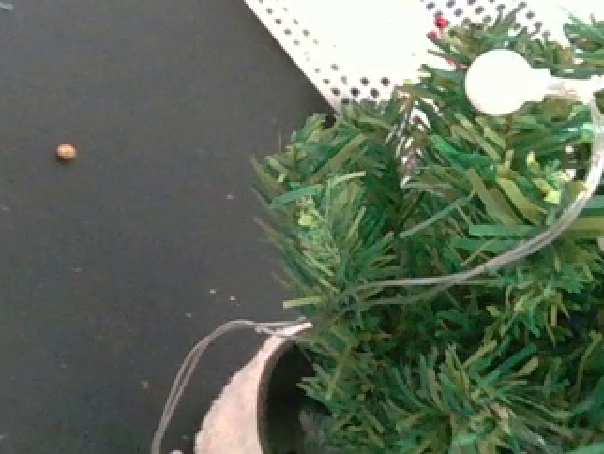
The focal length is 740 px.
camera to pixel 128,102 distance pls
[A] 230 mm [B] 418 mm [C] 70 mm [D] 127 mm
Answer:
[B]
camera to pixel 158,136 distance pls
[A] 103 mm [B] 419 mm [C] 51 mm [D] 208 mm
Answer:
[B]
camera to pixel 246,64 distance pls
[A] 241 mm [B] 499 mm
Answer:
[B]
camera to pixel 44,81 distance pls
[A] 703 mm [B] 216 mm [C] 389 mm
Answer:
[C]
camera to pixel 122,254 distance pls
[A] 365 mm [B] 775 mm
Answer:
[A]
